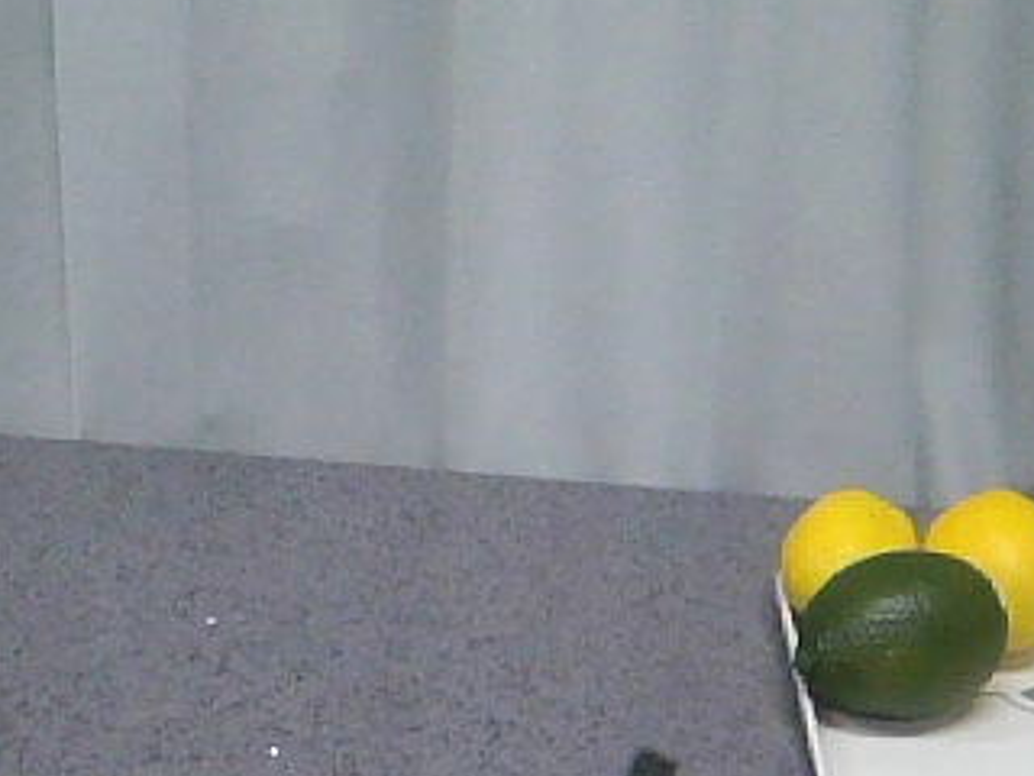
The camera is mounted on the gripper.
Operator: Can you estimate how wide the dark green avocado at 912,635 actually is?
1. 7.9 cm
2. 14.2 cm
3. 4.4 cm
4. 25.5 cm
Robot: 1.
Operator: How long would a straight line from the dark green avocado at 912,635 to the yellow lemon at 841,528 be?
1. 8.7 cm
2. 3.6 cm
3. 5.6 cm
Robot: 1.
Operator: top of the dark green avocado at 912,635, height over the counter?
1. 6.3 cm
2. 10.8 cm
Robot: 1.
